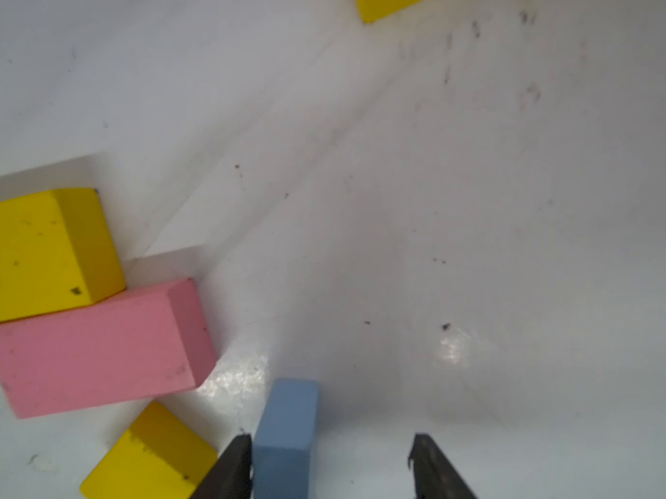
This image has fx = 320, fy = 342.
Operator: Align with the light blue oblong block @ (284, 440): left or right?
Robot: left
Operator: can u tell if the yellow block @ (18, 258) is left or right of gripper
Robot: left
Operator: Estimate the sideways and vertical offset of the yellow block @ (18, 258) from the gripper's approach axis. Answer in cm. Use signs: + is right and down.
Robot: (-8.5, -5.3)
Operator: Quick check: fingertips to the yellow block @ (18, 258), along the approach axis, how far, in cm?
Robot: 1.6
